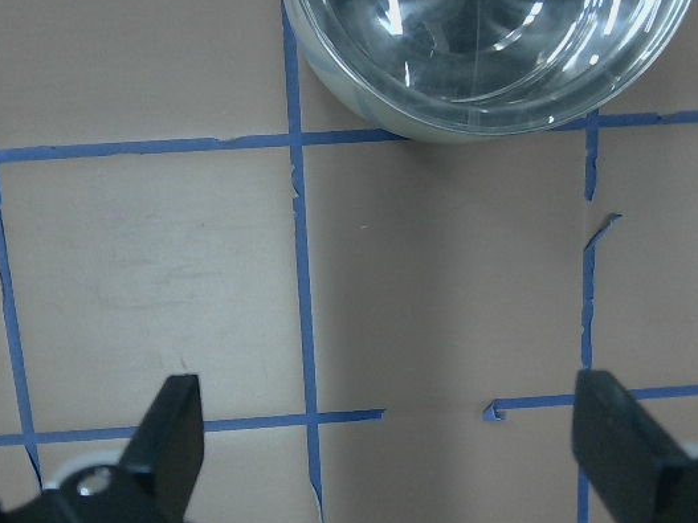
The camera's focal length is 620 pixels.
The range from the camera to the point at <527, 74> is forty-three centimetres.
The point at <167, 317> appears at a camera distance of fifty-one centimetres.
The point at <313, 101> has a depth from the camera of forty-eight centimetres.
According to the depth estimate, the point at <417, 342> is fifty-three centimetres from the camera.
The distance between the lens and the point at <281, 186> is fifty centimetres.
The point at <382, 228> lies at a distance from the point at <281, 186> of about nine centimetres.
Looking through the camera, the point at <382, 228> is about fifty-one centimetres away.
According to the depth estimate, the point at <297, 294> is fifty-two centimetres from the camera.
